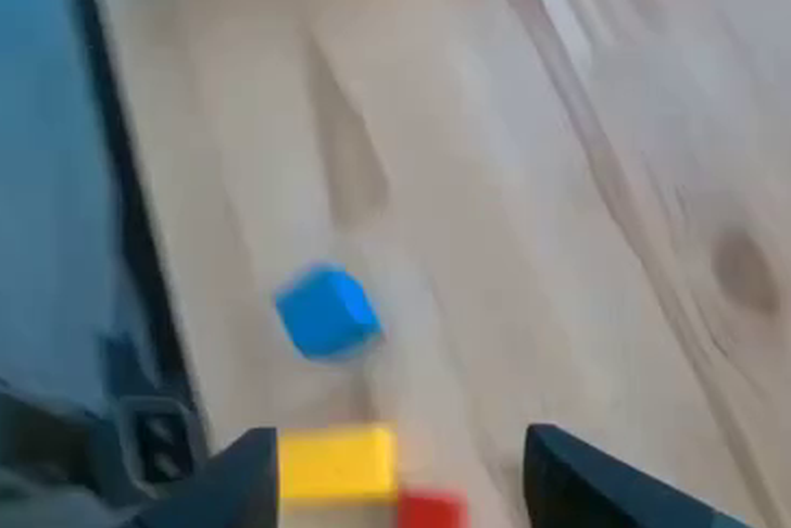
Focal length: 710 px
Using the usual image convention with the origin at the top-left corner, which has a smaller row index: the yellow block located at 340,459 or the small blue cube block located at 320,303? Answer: The small blue cube block
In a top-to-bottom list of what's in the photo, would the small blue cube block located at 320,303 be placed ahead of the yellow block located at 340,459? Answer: Yes
